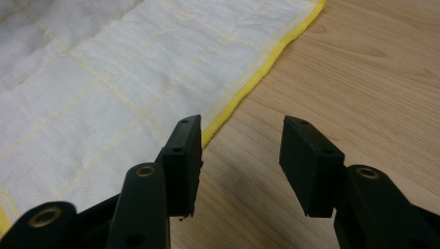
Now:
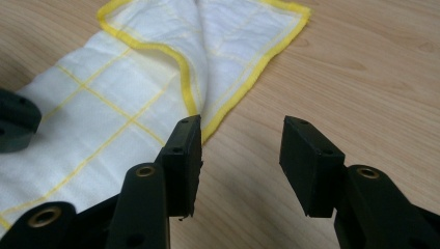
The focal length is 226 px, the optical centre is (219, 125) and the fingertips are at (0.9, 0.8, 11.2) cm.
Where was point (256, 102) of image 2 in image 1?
[272, 88]
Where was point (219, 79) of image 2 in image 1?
[233, 65]
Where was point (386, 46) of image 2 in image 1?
[408, 32]
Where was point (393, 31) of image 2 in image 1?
[416, 17]
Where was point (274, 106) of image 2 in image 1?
[290, 93]
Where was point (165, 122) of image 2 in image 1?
[179, 110]
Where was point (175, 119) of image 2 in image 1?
[189, 106]
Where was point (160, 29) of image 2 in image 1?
[172, 14]
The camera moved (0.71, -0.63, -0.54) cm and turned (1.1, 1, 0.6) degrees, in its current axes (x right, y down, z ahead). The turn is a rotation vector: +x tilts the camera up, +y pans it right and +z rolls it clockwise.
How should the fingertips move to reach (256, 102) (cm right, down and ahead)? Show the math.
In image 1: (272, 88)
Lens distortion: small
Corrected for the turn = (272, 88) rotated by (-1.1, -1, -0.6) degrees = (267, 92)
Disparity in x = 267 - 256 = 11 px
Pixels from centre = 267 - 219 = 48 px
Depth = (focal length · move right - pixels from centre · move ahead) / disparity = (226 · 0.71 - 48 · (-0.54)) / 11 = (160.46 - (-25.92)) / 11 = 186.38 / 11 = 16.9 cm
Right of the camera = (x - centre x) · depth / focal length = (256 - 219) · 16.9 / 226 = 2.8 cm
Down from the camera = (y - centre y) · depth / focal length = (102 - 125) · 16.9 / 226 = -1.7 cm
From the fingertips = (right, down, depth) - fingertips = (2.8, -1.7, 16.9) - (0.9, 0.8, 11.2) = (1.9, -2.5, 5.7) cm
Between the fingers? no
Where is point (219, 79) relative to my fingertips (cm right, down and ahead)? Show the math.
In image 1: (233, 65)
Lens distortion: small
Corrected for the turn = (233, 65) rotated by (-1.1, -1, -0.6) degrees = (228, 70)
Disparity in x = 228 - 219 = 9 px, too small to triangulate
Depth ≈ 17.7 cm
Right of the camera = (x - centre x) · depth / focal length = (219 - 219) · 17.7 / 226 = 0.0 cm
Down from the camera = (y - centre y) · depth / focal length = (79 - 125) · 17.7 / 226 = -3.6 cm
From the fingertips = (right, down, depth) - fingertips = (0.0, -3.6, 17.7) - (0.9, 0.8, 11.2) = (-0.9, -4.4, 6.5) cm
Between the fingers? no
